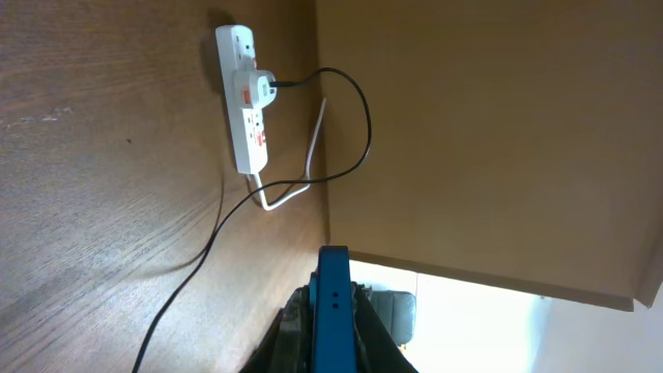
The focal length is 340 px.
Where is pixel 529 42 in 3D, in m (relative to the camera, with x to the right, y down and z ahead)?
(0.392, -0.285, 0.659)

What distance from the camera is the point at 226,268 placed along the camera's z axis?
50.1 cm

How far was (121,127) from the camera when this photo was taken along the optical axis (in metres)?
0.32

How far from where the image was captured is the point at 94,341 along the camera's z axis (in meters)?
0.30

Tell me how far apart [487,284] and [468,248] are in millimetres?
120

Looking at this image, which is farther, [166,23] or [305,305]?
[166,23]

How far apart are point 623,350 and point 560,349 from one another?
15.23 inches

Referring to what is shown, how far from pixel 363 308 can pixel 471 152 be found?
2.542ft

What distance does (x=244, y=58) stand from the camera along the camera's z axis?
46.5 cm

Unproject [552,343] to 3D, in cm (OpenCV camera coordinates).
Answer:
(176.4, 125.1, 266.1)

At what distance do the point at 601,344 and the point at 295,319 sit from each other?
11.098 feet

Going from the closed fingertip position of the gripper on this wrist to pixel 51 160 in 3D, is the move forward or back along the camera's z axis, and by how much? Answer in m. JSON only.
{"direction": "forward", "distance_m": 0.164}

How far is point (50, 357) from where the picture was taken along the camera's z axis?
0.881ft

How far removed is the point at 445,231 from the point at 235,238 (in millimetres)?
576

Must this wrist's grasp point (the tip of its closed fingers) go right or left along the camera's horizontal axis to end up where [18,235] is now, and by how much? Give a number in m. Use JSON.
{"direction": "left", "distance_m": 0.227}

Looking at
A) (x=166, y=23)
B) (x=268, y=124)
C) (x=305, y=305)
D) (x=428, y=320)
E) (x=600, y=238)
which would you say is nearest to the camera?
(x=305, y=305)

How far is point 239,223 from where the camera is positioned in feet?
1.74

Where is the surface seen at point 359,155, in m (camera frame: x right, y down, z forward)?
(0.073, -0.081, 0.880)

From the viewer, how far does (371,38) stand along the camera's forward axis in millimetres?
763

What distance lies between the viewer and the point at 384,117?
2.687 feet

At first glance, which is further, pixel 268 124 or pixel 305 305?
pixel 268 124

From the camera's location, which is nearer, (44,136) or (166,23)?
(44,136)

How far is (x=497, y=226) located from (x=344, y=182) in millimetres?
403

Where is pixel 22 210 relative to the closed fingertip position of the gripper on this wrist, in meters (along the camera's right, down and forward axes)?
(-0.226, -0.016, 0.148)

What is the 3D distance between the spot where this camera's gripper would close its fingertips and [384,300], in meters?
2.76

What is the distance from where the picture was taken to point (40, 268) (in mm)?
257

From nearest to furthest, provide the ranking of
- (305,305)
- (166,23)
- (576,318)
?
(305,305)
(166,23)
(576,318)
